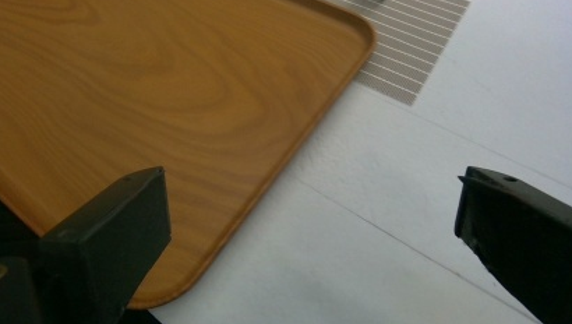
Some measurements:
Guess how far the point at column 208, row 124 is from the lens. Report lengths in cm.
21.2 centimeters
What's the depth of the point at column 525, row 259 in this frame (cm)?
7.2 centimeters
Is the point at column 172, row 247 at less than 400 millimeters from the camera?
yep
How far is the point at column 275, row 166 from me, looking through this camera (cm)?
19.6 centimeters
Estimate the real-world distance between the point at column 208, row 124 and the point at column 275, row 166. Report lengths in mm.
58 millimeters
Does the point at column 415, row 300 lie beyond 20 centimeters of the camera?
nope
